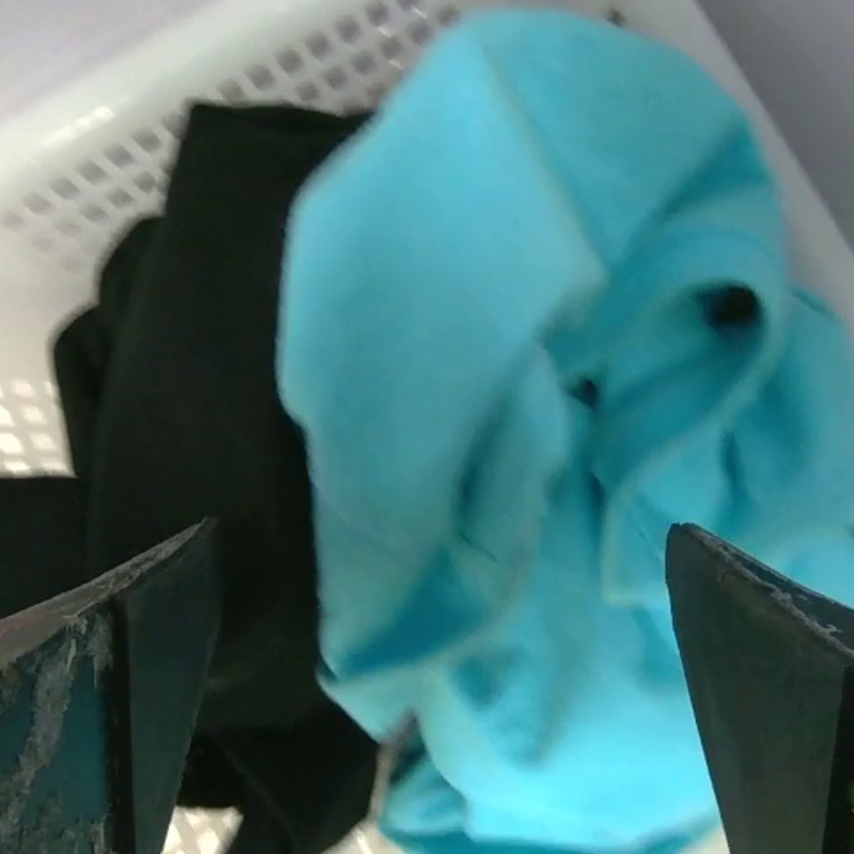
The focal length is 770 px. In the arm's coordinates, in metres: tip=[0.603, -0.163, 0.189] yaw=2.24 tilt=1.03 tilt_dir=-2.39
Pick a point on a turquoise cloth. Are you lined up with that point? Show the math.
Turquoise cloth: pixel (539, 404)
Going straight down, the gripper lands at: (461, 540)
Offset right in the picture: about 0.018 m
Offset up in the picture: about 0.028 m
Picture right, in the arm's axes = (cos(yaw), sin(yaw)) = (cos(2.24), sin(2.24)) = (-0.620, 0.784)
Picture up, in the arm's axes = (-sin(yaw), cos(yaw)) = (-0.784, -0.620)
Move = offset right * picture right + offset up * picture up = 0.018 * (-0.620, 0.784) + 0.028 * (-0.784, -0.620) = (-0.033, -0.003) m
Target = tip + move = (0.603, -0.163) + (-0.033, -0.003) = (0.570, -0.166) m
Length of the move = sqrt((-0.033)^2 + (-0.003)^2) = 0.033 m
Lined up (within 0.02 m)? 0.033 >= 0.02, so no
